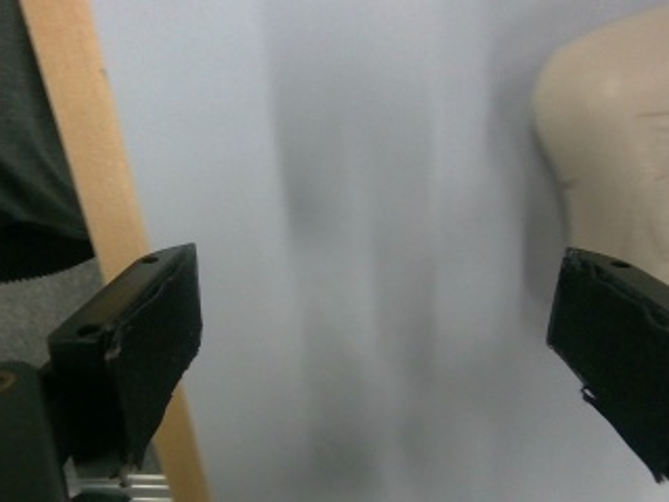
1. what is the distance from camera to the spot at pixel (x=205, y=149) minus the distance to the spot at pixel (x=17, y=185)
-3 in
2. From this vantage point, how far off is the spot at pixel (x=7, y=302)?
31 in
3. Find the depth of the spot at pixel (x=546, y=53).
5 in
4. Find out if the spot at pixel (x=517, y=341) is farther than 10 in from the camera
no
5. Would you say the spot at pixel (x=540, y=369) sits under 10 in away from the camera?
yes
